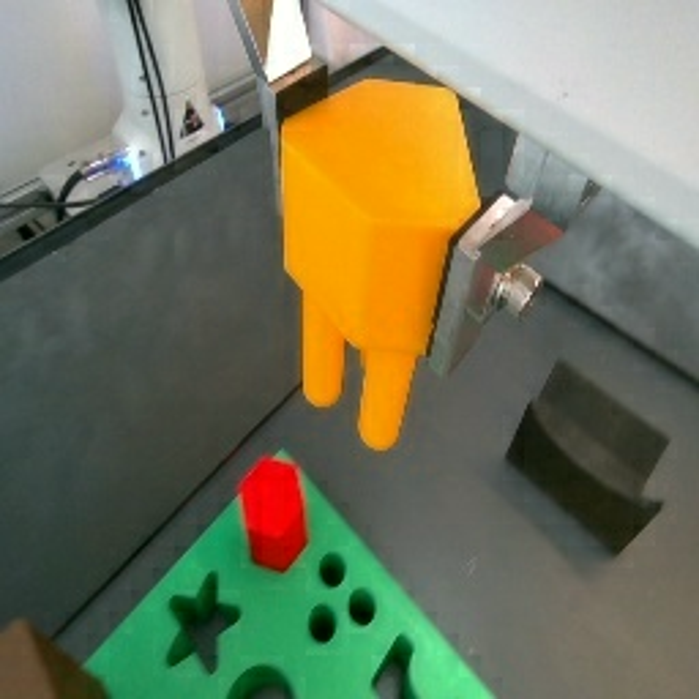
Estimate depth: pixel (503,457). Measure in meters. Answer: 0.456
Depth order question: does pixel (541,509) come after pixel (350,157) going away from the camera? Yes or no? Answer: Yes
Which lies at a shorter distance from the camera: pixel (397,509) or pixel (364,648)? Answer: pixel (364,648)
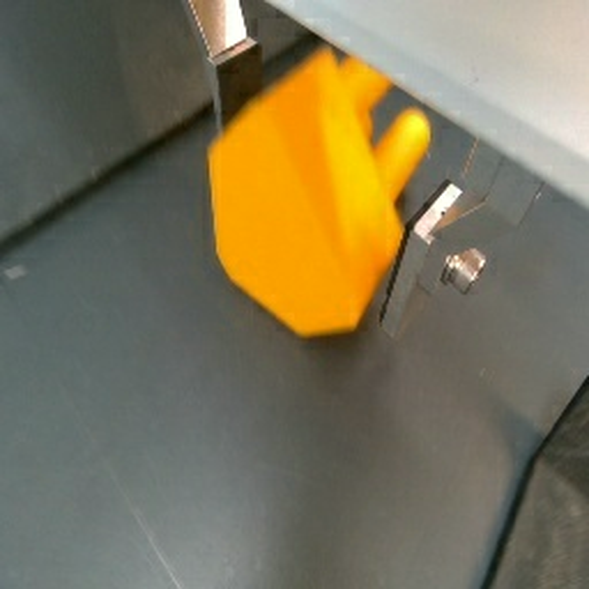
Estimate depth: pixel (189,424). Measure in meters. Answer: 0.132
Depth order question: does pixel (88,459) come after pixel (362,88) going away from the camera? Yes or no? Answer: No
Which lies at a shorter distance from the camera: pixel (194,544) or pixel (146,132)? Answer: pixel (194,544)
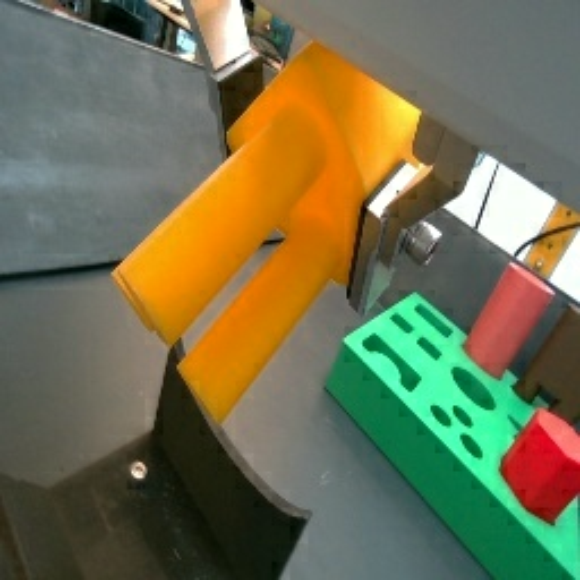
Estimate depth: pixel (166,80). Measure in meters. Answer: 0.463
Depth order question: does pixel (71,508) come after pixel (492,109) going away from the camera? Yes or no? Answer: Yes
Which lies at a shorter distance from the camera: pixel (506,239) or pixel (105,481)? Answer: pixel (105,481)
